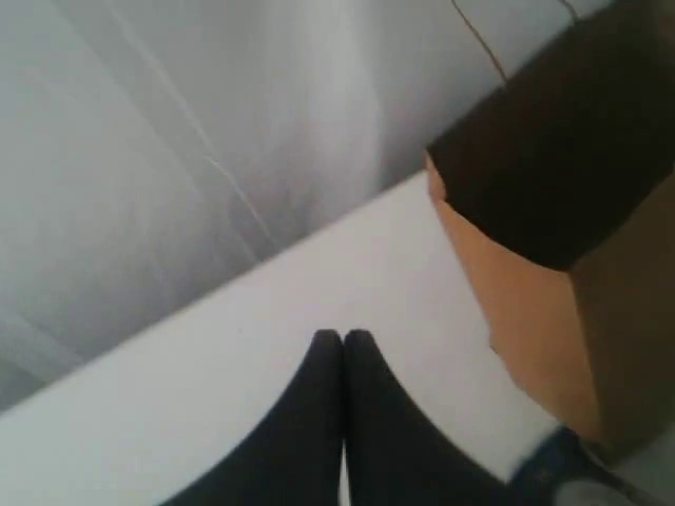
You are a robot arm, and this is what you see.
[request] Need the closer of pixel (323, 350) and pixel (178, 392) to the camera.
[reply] Should be pixel (323, 350).
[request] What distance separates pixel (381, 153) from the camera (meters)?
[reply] It's roughly 0.708 m from the lens.
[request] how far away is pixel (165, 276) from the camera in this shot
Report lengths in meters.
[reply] That's 0.695 m.
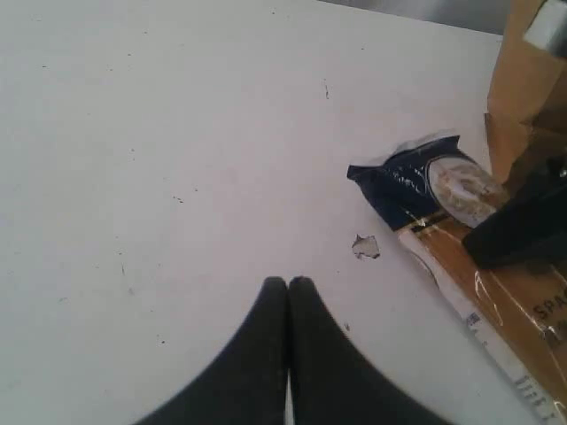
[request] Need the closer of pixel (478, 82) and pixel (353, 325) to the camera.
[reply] Should be pixel (353, 325).
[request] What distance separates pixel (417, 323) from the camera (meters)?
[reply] It's roughly 0.278 m from the lens.
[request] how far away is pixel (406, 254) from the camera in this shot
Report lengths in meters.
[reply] That's 0.321 m.
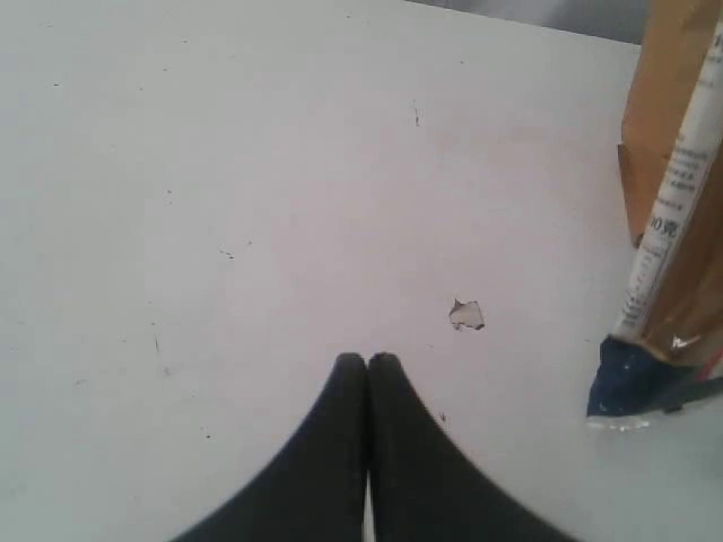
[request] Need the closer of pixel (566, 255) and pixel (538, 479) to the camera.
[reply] Should be pixel (538, 479).
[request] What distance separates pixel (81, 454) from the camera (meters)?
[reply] It's roughly 0.229 m from the lens.
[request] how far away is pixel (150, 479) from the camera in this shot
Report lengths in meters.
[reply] That's 0.226 m.
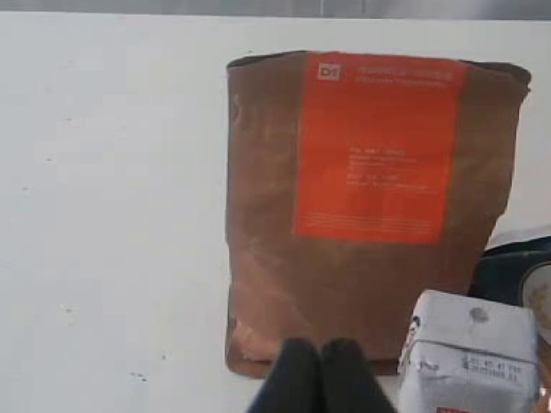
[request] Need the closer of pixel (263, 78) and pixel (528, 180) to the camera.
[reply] Should be pixel (263, 78).
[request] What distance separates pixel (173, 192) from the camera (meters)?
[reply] It's roughly 0.493 m from the lens.
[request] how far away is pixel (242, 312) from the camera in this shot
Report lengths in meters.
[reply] That's 0.350 m.
